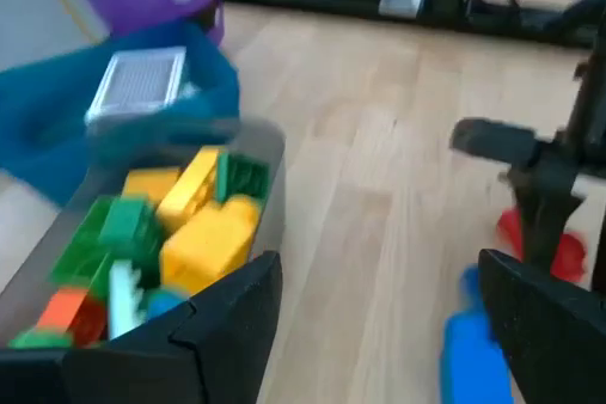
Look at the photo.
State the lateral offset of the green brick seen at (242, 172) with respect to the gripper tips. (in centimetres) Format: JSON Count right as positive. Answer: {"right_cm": -7.8}
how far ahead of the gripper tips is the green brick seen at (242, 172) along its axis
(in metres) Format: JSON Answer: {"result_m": 0.151}
